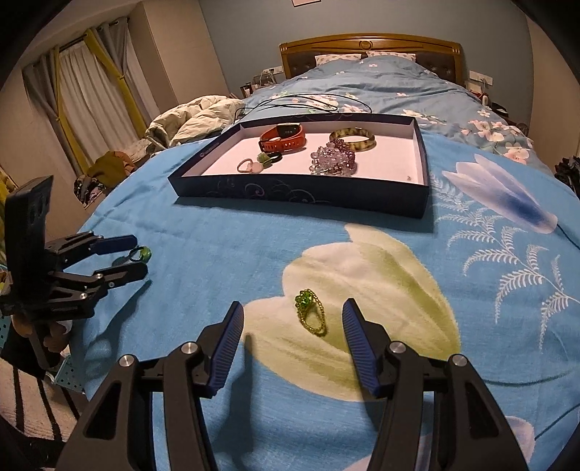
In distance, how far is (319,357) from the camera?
0.365ft

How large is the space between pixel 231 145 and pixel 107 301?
0.309 m

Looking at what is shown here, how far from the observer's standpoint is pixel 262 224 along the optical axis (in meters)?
0.194

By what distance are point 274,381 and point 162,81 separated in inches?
111.81

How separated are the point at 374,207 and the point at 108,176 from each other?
221.2cm

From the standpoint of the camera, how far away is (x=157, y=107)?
1.901m

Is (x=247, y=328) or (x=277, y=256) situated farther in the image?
(x=277, y=256)

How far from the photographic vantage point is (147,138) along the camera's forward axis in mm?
644

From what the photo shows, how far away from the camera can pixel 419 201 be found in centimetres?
14.6

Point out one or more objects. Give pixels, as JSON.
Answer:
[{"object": "beaded ring", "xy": [311, 314]}]

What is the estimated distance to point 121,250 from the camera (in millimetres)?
202

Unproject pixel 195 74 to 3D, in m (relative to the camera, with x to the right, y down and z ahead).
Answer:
(-1.132, -2.093, 1.822)

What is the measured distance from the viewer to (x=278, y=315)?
13.4cm

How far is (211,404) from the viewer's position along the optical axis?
102 millimetres

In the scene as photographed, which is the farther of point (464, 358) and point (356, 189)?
point (356, 189)

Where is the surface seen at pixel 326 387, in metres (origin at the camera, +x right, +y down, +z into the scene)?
(0.018, 0.071, 0.099)

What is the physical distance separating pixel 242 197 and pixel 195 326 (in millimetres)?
141
